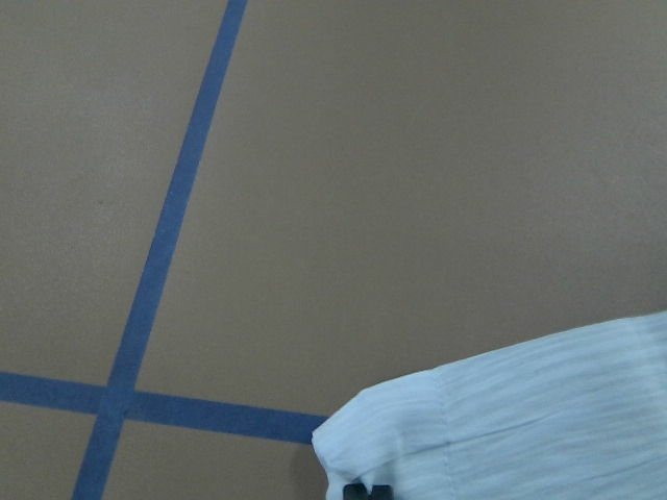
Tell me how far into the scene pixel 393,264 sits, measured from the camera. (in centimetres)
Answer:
Somewhere near 19.6 centimetres.
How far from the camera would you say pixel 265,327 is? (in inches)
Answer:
7.2 inches from the camera.
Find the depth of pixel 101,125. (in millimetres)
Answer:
Looks like 222 millimetres.
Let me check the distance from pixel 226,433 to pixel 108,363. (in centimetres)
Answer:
Roughly 5.1 centimetres.
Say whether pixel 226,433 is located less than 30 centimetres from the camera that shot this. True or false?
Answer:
true
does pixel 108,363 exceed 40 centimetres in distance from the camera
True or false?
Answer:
false
